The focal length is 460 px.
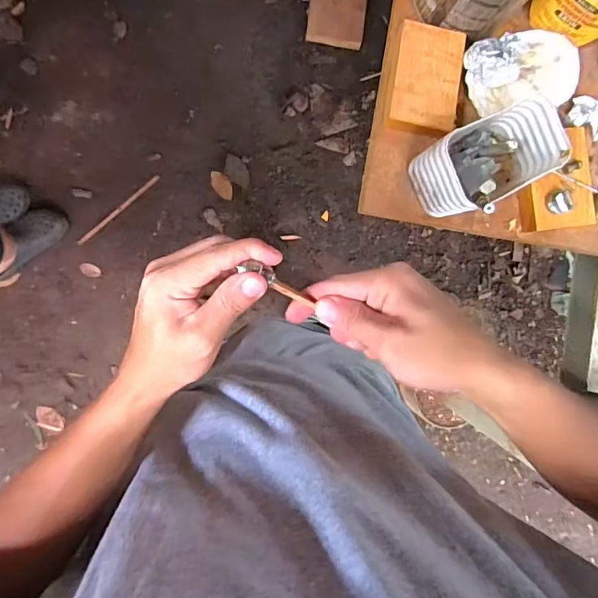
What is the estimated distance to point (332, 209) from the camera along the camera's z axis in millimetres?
1529

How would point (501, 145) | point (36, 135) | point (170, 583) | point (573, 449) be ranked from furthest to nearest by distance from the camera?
point (36, 135) > point (501, 145) > point (573, 449) > point (170, 583)

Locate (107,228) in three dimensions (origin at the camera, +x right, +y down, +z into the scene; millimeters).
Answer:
(-599, -228, 1464)

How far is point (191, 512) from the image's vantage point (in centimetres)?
29.7

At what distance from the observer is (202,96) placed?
1.433m

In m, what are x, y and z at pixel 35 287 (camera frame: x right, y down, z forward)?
(-0.794, -0.044, 1.440)

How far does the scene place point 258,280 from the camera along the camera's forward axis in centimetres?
29.8

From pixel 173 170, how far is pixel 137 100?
240mm

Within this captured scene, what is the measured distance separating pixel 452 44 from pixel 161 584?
767mm

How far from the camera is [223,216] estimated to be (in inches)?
58.51

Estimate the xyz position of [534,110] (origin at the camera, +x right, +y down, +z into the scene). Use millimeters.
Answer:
(346, -278, 640)

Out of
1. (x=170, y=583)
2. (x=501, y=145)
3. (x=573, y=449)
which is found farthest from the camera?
(x=501, y=145)

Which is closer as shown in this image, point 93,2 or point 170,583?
point 170,583

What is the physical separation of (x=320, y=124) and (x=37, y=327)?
109.9cm

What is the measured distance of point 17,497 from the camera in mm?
331

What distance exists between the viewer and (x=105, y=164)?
4.694 feet

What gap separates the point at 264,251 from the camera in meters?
0.302

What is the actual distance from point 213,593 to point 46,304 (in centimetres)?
143.3

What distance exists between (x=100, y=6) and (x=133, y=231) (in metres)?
0.727

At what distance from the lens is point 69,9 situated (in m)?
1.421

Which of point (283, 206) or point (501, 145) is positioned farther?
point (283, 206)

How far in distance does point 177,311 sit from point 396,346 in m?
0.141

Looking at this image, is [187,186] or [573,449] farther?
[187,186]
